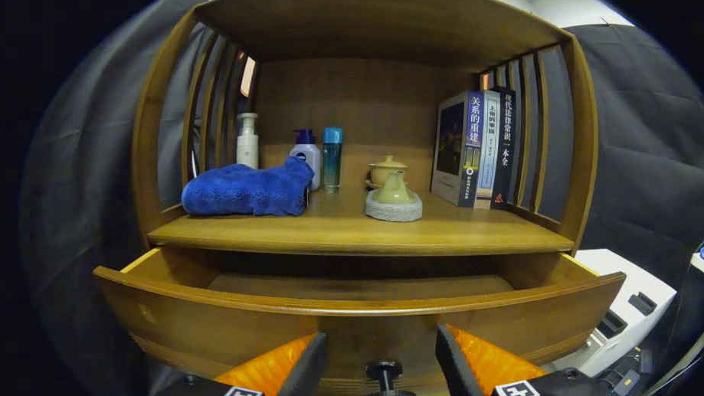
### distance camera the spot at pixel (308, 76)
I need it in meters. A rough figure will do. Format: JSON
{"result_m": 0.53}

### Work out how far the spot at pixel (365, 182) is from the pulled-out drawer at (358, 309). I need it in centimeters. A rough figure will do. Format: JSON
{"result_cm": 41}

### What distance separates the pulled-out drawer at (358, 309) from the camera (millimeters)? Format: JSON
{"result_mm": 131}

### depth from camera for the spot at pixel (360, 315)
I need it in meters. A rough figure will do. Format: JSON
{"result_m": 0.13}

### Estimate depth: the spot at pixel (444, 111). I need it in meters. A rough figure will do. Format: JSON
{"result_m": 0.50}

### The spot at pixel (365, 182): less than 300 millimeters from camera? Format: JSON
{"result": false}

